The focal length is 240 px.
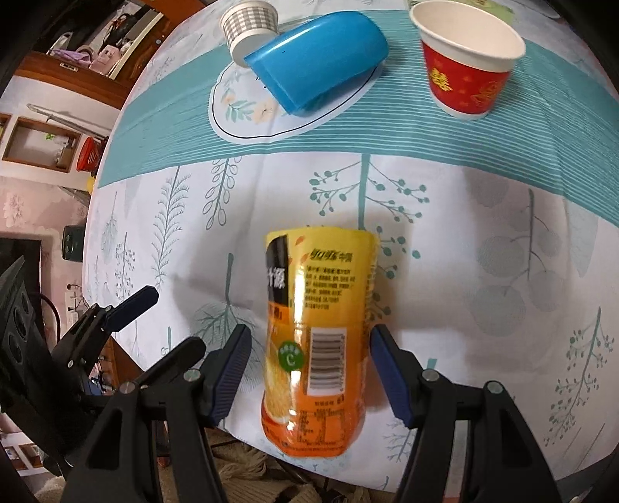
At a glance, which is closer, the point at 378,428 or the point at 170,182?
the point at 378,428

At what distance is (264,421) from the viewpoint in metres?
0.111

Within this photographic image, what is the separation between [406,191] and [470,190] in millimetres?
45

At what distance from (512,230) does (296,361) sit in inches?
6.09

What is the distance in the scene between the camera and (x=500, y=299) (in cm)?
11.5

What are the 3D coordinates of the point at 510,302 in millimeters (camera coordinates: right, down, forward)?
(130, 23, 112)

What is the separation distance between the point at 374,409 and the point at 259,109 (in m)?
0.271

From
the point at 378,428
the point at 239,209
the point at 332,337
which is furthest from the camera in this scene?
the point at 239,209

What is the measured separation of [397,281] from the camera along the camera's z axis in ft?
0.463

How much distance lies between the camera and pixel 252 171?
18.3cm

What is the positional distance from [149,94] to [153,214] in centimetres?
31.7

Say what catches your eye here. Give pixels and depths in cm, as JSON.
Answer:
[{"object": "cylindrical orange juice bottle", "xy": [317, 348], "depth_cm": 10.0}]

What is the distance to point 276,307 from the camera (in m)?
0.108

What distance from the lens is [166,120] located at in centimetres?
24.9

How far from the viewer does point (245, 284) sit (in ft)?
0.596

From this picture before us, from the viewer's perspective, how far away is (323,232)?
9.8 cm

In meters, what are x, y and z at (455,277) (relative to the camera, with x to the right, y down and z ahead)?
(0.091, 0.007, 0.127)

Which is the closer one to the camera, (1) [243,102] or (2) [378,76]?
(2) [378,76]
